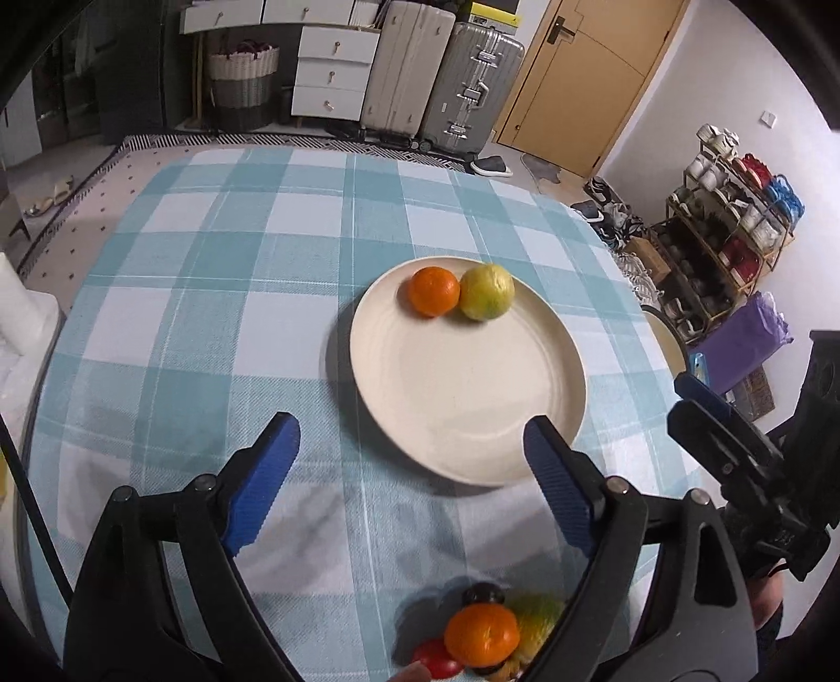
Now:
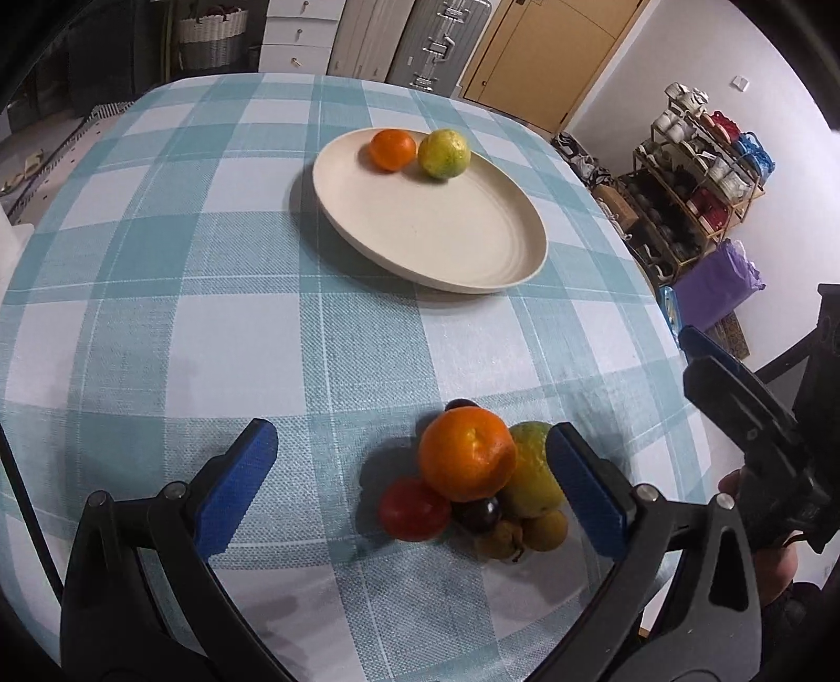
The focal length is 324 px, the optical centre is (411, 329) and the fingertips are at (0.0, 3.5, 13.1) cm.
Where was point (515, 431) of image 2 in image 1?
[524, 613]
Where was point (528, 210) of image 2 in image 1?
[570, 352]
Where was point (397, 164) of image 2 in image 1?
[438, 312]
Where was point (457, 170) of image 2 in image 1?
[498, 313]
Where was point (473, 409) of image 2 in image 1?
[489, 609]
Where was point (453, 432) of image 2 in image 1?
[472, 631]
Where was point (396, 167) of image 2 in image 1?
[437, 314]
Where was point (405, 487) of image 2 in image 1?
[431, 646]
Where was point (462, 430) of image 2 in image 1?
[479, 630]
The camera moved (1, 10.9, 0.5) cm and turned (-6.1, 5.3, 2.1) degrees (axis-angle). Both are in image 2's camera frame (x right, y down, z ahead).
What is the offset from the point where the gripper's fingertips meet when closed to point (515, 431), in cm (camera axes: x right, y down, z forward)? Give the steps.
Match in image 1: (524, 613)
Lens distortion: too large to triangulate
Estimated depth ≈ 15.6 cm
Right of the camera ≈ 5.4 cm
Down from the camera ≈ 5.3 cm
From the fingertips = (right, down, depth) - fingertips = (5.4, 5.3, 15.6) - (0.0, 3.5, 13.1) = (5.4, 1.8, 2.5) cm
If I closed now, would that point be between the fingertips? no
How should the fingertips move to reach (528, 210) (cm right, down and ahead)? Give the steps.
Match in image 1: (570, 352)
Lens distortion: too large to triangulate
Estimated depth ≈ 29.9 cm
Right of the camera ≈ 11.9 cm
Down from the camera ≈ -12.1 cm
From the fingertips = (right, down, depth) - fingertips = (11.9, -12.1, 29.9) - (0.0, 3.5, 13.1) = (11.9, -15.6, 16.8) cm
If I closed now, would that point be between the fingertips? no
